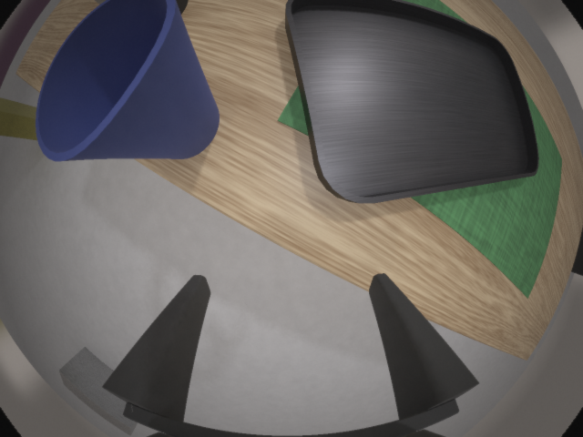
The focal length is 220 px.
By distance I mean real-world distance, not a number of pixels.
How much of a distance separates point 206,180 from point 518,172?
325mm

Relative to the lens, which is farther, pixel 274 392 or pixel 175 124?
pixel 274 392

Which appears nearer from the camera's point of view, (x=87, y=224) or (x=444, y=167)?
(x=444, y=167)

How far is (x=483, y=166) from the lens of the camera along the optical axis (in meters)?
0.143

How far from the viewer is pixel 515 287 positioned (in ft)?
0.563

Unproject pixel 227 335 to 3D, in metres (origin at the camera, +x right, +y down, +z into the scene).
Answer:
(-0.303, 0.552, 0.885)

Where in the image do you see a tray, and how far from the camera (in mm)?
(406, 100), 134 mm

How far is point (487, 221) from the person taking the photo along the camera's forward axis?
6.05 inches

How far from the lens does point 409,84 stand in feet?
0.434

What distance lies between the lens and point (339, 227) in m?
0.149

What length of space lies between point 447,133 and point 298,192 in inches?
5.43

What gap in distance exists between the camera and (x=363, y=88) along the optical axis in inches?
5.20

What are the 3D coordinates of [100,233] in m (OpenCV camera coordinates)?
(-0.975, 0.077, 0.797)

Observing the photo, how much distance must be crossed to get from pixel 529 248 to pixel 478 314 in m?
0.129

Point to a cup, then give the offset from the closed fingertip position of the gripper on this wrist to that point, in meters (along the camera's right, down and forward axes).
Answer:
[149,105], offset (-0.044, -0.069, -0.049)

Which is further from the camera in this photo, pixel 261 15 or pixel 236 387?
pixel 236 387

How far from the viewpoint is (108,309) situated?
85.0cm

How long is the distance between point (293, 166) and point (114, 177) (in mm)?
1062

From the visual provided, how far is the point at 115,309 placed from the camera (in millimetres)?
851
